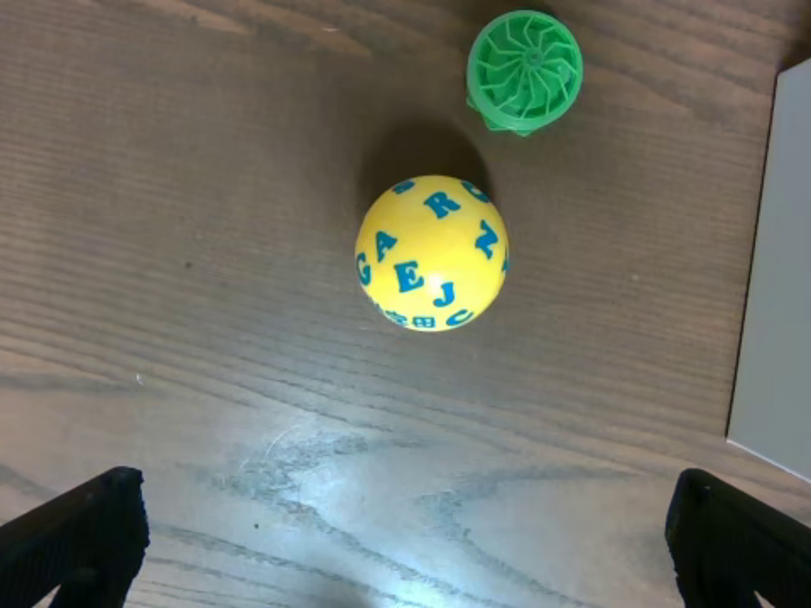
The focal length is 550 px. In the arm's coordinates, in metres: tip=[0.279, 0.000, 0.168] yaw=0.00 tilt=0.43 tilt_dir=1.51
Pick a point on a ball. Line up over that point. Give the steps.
Ball: pixel (431, 252)
Going straight down, the gripper lands at: (386, 361)
Error right in the image ≈ 0.016 m
Error up in the image ≈ 0.050 m
Image right, in the arm's axes = (cos(yaw), sin(yaw)) = (cos(0.00), sin(0.00)) = (1.000, 0.000)
Image up, in the arm's axes = (-sin(yaw), cos(yaw)) = (0.000, 1.000)
Move = error right × image right + error up × image up = 0.016 × (1.000, 0.000) + 0.050 × (0.000, 1.000) = (0.016, 0.050) m
Goal = tip + move = (0.279, 0.000) + (0.016, 0.050) = (0.295, 0.050) m
Distance to move = √(0.016² + 0.050²) = 0.052 m
Already lined up (within 0.02 m)? 0.052 ≥ 0.02, so no
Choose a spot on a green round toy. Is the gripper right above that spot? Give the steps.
Green round toy: pixel (524, 66)
Going straight down, the gripper lands at: (386, 361)
Error right in the image ≈ 0.059 m
Error up in the image ≈ 0.135 m
Image right, in the arm's axes = (cos(yaw), sin(yaw)) = (cos(0.00), sin(0.00)) = (1.000, 0.000)
Image up, in the arm's axes = (-sin(yaw), cos(yaw)) = (0.000, 1.000)
Move = error right × image right + error up × image up = 0.059 × (1.000, 0.000) + 0.135 × (0.000, 1.000) = (0.059, 0.135) m
Goal = tip + move = (0.279, 0.000) + (0.059, 0.135) = (0.338, 0.135) m
Distance to move = √(0.059² + 0.135²) = 0.147 m
Lined up (within 0.02 m)? 0.147 ≥ 0.02, so no
